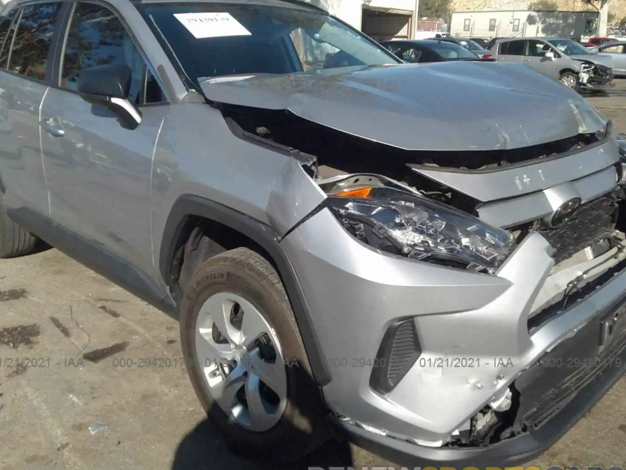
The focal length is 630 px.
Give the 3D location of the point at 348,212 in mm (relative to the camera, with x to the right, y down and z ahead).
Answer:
(120, -77, 2127)

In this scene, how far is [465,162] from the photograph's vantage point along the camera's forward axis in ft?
7.95

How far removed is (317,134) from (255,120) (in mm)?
280

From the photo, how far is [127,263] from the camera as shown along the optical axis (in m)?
3.22

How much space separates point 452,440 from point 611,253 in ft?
4.18

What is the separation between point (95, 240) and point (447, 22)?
2820 inches

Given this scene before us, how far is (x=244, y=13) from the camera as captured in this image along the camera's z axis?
3588 mm

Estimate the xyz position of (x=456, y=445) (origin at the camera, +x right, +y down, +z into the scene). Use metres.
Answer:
(0.47, 0.69, 2.09)

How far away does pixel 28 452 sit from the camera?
9.16 ft

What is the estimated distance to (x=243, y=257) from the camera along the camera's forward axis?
8.03ft

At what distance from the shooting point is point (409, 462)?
209 cm

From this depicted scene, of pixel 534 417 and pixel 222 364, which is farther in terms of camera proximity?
pixel 222 364

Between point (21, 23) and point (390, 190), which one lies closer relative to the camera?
point (390, 190)

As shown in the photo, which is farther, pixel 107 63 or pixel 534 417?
pixel 107 63

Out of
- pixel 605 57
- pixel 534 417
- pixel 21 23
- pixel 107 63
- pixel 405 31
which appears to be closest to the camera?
pixel 534 417

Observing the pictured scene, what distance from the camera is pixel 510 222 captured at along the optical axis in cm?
225

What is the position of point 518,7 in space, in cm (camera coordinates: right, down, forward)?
(2562, -2823, 7659)

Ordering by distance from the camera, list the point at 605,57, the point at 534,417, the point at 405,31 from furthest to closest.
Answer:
the point at 405,31, the point at 605,57, the point at 534,417

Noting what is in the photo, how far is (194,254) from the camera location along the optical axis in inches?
115

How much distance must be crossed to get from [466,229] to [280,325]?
2.44 ft

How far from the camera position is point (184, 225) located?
2.72 m

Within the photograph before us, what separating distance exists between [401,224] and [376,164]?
493 mm

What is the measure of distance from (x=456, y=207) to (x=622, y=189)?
1.13 meters
